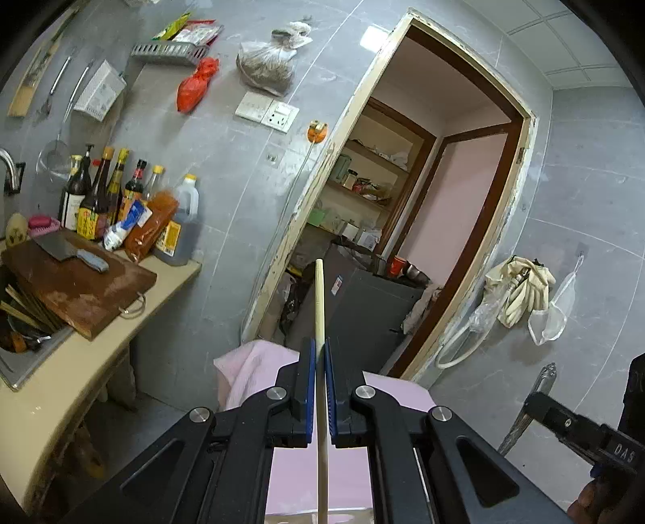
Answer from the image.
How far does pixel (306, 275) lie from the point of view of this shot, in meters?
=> I'd say 1.795 meters.
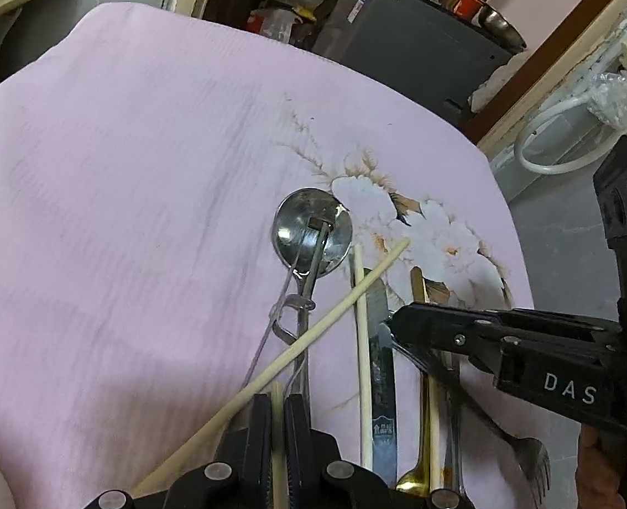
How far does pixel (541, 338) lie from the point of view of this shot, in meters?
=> I'd say 0.103 meters.
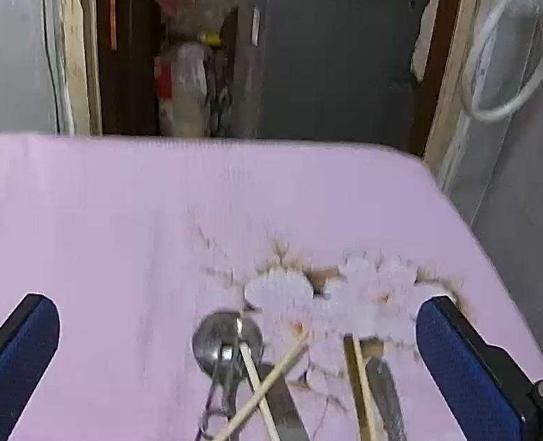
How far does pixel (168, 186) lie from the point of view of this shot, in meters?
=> I'd say 0.395 meters.
